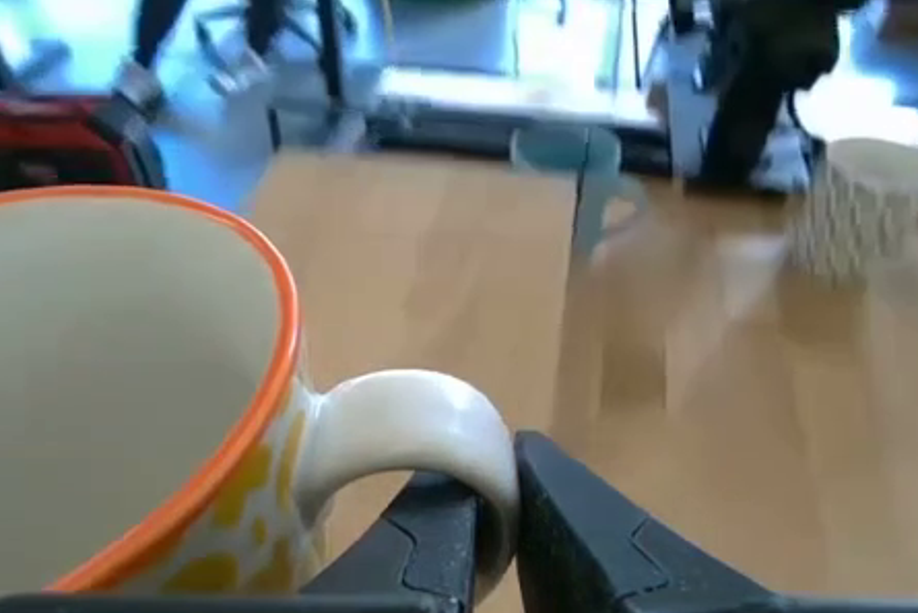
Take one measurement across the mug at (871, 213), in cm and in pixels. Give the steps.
Physical span: about 9.6 cm
Opposite edges: (871, 139), (871, 263)
Span in pixels = 263 - 139 = 124 px
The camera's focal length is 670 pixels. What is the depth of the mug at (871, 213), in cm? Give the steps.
Distance = focal length * physical span / span in pixels = 670 * 9.6 / 124 = 51.9 cm
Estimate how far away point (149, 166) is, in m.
1.92
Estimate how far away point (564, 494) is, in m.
0.08
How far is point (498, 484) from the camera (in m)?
0.09
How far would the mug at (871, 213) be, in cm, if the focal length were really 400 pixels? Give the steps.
Distance = focal length * physical span / span in pixels = 400 * 9.6 / 124 = 31.0 cm
